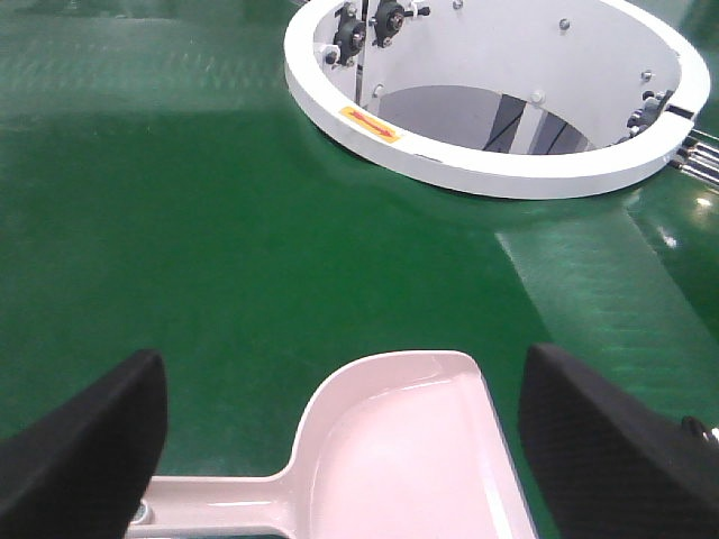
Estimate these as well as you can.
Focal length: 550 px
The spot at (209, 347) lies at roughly 0.461 m from the camera.
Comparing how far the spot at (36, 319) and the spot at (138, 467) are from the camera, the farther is the spot at (36, 319).
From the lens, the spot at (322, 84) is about 0.691 m away.
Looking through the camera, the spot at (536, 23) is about 1.026 m away.
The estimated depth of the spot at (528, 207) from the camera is 0.609 m.
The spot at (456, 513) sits 0.381 m from the camera.
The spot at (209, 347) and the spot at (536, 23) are 0.881 m apart.
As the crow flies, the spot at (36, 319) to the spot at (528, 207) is 0.491 m.
